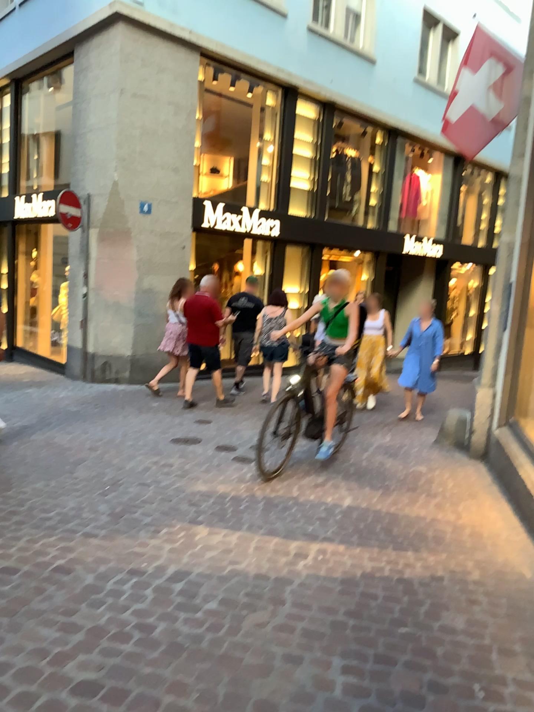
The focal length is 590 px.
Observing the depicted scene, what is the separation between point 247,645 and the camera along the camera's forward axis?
7.66ft

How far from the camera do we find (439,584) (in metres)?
3.04

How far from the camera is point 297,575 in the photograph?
3006 millimetres

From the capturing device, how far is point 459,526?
396 centimetres

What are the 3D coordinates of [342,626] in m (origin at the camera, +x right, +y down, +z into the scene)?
(0.33, 1.19, 2.55)

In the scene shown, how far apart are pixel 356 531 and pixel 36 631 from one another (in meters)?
2.03

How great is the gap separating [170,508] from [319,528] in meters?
0.97

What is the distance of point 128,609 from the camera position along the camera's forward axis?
2.54 metres

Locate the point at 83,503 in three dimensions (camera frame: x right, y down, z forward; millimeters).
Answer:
(-1159, 986, 3758)

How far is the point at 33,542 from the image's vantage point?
123 inches

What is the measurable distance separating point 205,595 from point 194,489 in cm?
158

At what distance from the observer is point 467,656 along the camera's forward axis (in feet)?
7.79

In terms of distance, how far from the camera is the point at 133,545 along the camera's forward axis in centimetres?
321

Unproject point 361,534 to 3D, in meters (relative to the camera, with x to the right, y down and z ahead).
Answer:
(0.59, 1.15, 3.67)

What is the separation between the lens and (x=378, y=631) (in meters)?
2.52
